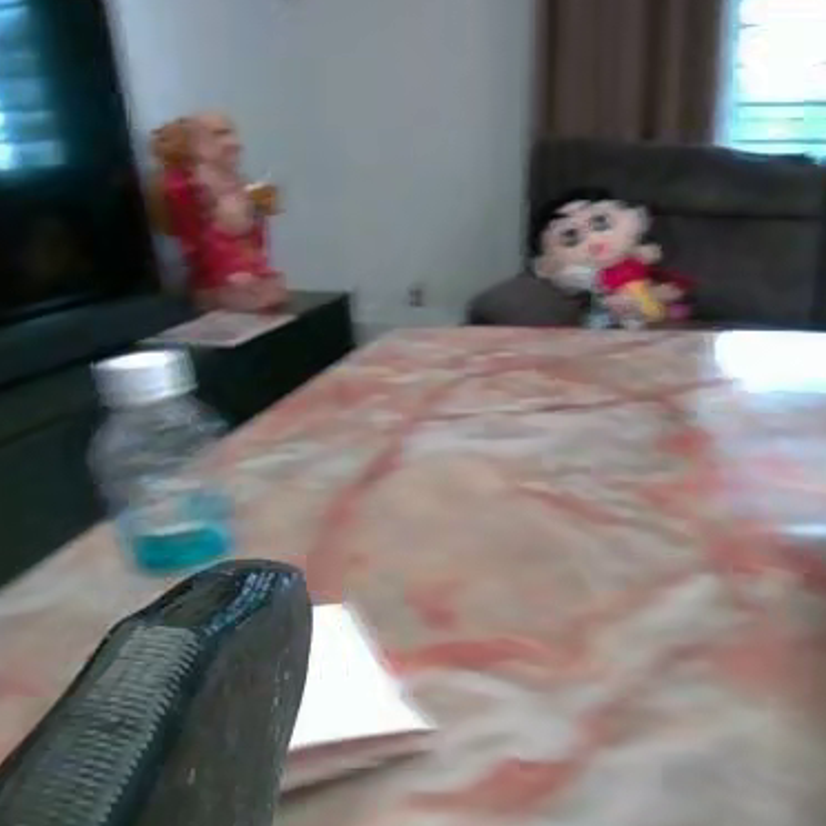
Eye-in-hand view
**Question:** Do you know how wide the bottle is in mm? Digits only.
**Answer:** 48

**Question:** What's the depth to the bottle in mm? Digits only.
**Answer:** 376

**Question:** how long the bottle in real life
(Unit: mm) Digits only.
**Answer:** 95

